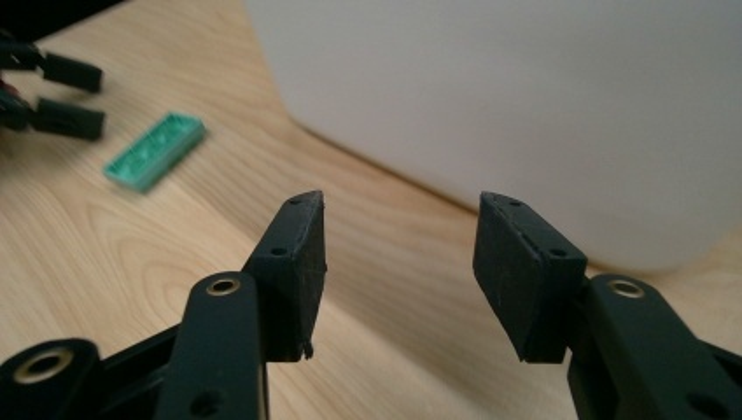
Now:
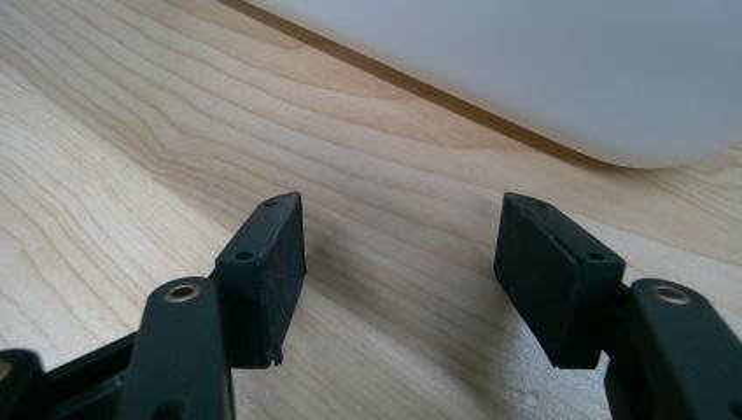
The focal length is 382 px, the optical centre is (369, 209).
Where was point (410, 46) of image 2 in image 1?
[461, 188]
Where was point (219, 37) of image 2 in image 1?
[330, 172]
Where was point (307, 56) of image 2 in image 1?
[390, 185]
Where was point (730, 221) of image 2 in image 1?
[714, 312]
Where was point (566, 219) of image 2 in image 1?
on the gripper
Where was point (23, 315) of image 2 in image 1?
hidden
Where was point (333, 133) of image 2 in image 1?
[410, 243]
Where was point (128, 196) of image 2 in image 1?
hidden
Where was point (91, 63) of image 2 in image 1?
[249, 193]
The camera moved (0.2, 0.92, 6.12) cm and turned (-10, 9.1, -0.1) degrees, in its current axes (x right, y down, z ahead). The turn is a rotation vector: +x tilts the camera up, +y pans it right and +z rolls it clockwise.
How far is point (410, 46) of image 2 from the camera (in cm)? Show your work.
In image 1: (461, 188)
Lens distortion: small
With the camera's turn undone = (461, 188) rotated by (10, -9.1, 0.1) degrees = (400, 121)
Shift in y = 121 - 46 = 75 px
Pixels from centre = 121 - 209 = -88 px
Depth = (focal length · move down - pixels from centre · move ahead) / shift = (382 · 0.92 - (-88) · 6.12) / 75 = (351.44 - (-538.56)) / 75 = 890 / 75 = 11.9 cm
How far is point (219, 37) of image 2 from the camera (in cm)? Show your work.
In image 1: (330, 172)
Lens distortion: small
With the camera's turn undone = (330, 172) rotated by (10, -9.1, 0.1) degrees = (265, 100)
Shift in y = 100 - 37 = 63 px
Pixels from centre = 100 - 209 = -109 px
Depth = (focal length · move down - pixels from centre · move ahead) / shift = (382 · 0.92 - (-109) · 6.12) / 63 = (351.44 - (-667.08)) / 63 = 1018.52 / 63 = 16.2 cm
